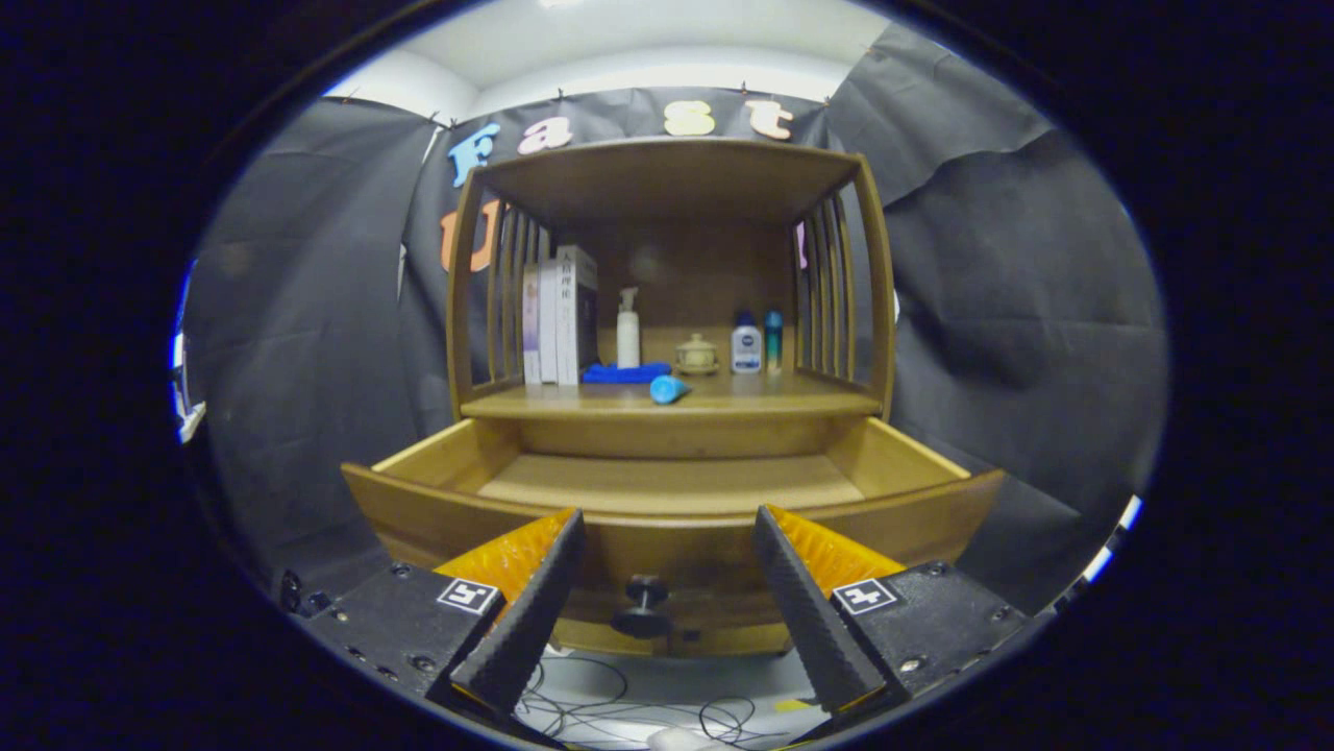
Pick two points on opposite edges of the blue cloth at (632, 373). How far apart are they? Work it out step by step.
True span ≈ 15.0 cm
Edges: (583, 375), (670, 372)
Span in pixels = √((670 − 583)² + (375 − 372)²) = 87 px
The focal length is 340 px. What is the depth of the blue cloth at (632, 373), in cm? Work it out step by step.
Distance = focal length × true span / span in pixels = 340 × 15.0 / 87 = 58.6 cm
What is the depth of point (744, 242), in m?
0.664
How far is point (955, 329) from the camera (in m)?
0.623
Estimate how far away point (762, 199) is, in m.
0.510
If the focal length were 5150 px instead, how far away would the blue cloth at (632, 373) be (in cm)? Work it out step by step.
Distance = focal length × true span / span in pixels = 5150 × 15.0 / 87 = 887.9 cm
